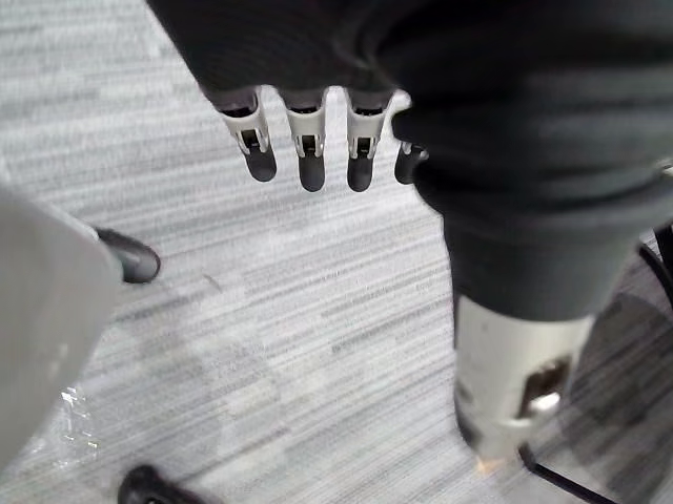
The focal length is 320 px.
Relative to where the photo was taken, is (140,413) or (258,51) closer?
(258,51)

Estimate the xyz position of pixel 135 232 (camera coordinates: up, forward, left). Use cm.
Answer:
(4.3, 47.0, 31.0)

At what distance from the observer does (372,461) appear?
583 millimetres

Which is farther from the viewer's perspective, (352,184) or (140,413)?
(140,413)

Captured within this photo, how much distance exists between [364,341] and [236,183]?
0.35 meters

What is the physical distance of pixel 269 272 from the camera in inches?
20.90

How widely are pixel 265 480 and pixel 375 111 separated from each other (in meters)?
0.58

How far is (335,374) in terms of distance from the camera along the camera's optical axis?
0.56m

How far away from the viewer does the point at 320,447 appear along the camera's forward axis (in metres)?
0.55

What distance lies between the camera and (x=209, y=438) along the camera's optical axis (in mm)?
491

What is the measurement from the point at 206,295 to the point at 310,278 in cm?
16.8

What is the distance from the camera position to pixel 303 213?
557mm

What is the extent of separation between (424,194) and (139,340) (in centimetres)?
52.4

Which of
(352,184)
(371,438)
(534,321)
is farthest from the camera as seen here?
(371,438)

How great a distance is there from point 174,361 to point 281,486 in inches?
10.69

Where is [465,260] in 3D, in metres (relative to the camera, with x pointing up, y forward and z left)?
(0.000, 0.072, -0.027)

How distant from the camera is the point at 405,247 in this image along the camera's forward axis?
625 mm

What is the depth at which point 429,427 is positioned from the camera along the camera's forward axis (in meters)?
0.63

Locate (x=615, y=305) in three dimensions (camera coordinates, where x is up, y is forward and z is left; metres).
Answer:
(-0.111, 0.812, -0.688)

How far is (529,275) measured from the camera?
6.4cm

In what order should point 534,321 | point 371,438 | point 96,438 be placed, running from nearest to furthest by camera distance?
point 534,321 < point 96,438 < point 371,438

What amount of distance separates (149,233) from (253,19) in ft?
1.62
